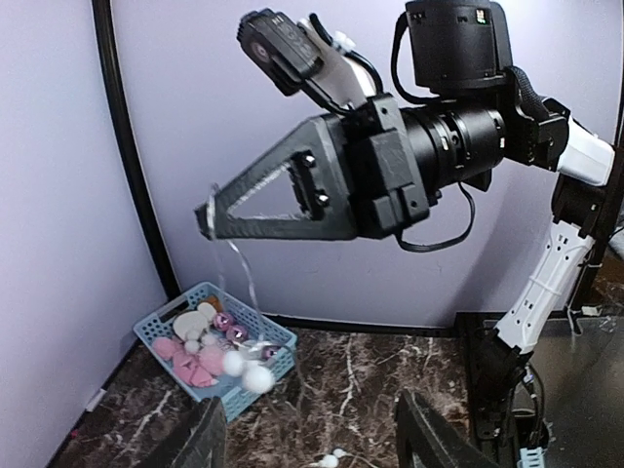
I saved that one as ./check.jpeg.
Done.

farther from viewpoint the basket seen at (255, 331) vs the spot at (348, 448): The basket seen at (255, 331).
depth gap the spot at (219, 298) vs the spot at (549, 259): 357 mm.
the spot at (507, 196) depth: 537 mm.
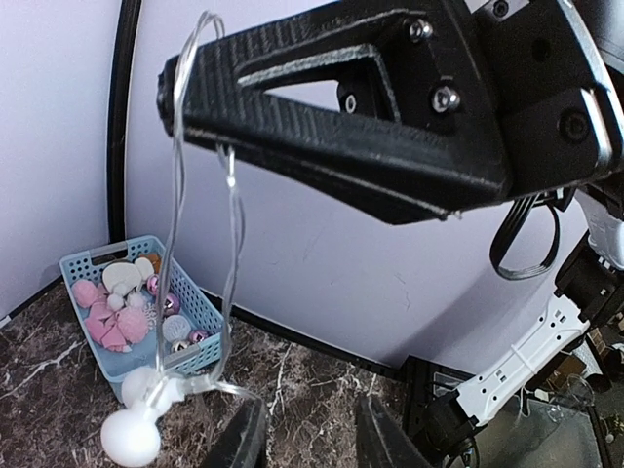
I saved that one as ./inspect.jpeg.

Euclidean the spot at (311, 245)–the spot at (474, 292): 311 mm.
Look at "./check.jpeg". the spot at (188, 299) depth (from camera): 725 mm.
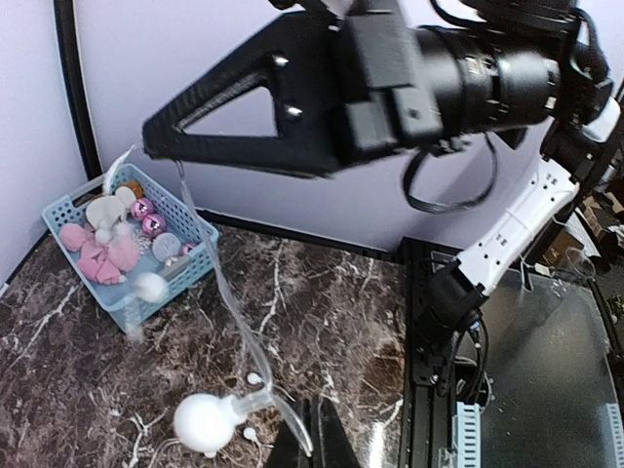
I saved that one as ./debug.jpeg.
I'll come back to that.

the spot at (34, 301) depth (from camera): 438 mm.
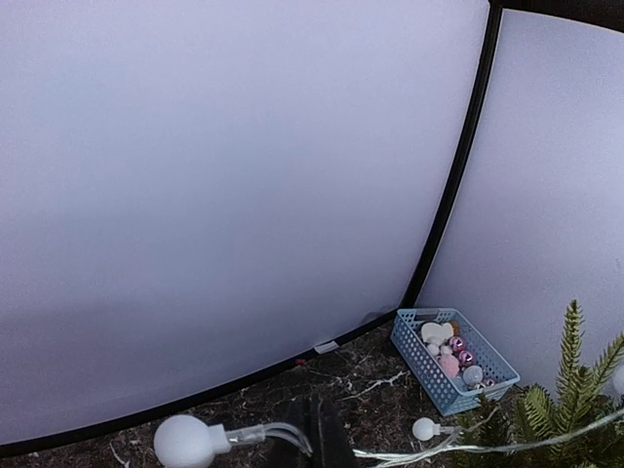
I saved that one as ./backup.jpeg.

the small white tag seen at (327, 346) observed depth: 756 mm.
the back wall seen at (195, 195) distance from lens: 395 mm.
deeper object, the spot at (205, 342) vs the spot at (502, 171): The spot at (502, 171).
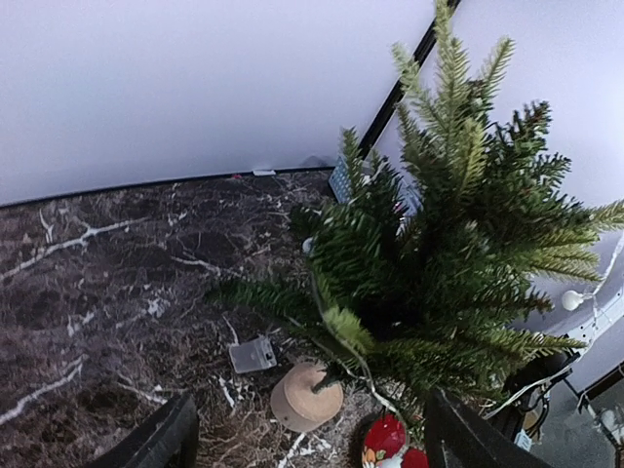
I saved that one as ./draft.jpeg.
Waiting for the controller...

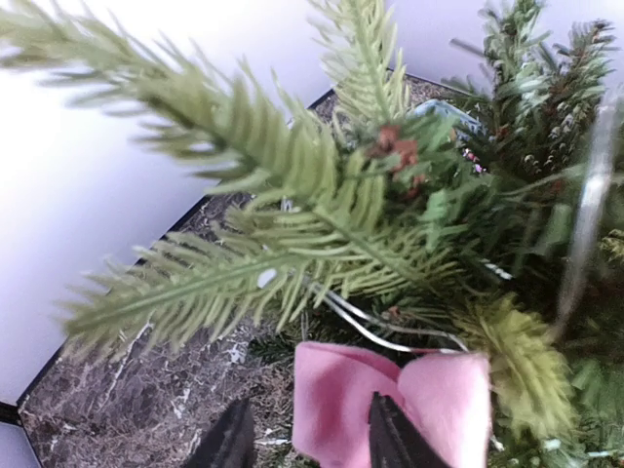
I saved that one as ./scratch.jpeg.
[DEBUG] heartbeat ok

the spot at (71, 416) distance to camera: 388 mm.
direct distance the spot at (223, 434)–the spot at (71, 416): 530 mm.
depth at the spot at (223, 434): 70 mm.
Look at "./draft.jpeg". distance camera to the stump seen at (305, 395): 352 mm.
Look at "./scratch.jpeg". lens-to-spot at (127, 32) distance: 353 mm.
